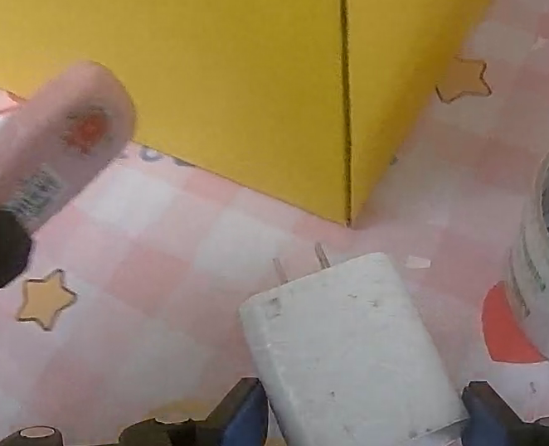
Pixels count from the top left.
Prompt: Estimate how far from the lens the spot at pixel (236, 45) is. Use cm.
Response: Close to 18.3cm.

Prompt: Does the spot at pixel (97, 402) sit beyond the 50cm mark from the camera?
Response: no

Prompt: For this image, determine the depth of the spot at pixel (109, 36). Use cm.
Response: It's 21.4cm away.

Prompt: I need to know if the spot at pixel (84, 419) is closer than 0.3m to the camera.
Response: yes

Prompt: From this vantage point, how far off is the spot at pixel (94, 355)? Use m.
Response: 0.212m, roughly.

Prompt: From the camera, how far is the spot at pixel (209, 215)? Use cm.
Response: Its depth is about 24.1cm.

